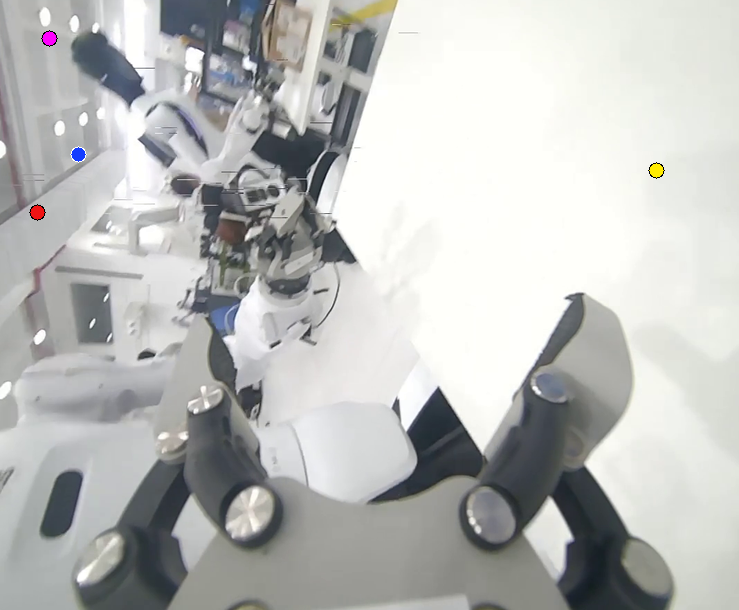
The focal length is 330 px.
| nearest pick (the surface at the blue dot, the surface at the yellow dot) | surface at the yellow dot |
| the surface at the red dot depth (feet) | 15.0 |
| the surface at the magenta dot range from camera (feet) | 14.1 |
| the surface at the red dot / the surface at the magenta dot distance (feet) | 7.8 |
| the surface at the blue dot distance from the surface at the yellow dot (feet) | 24.1 |
